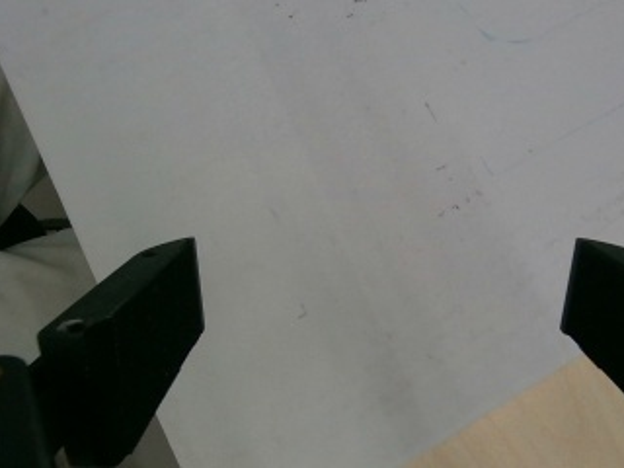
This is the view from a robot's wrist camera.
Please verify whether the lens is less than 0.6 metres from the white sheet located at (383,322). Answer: yes
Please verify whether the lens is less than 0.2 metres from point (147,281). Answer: yes
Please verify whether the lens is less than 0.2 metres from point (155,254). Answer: yes
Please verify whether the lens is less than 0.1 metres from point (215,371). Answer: no
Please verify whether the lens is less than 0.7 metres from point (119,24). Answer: yes
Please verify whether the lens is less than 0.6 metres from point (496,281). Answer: yes
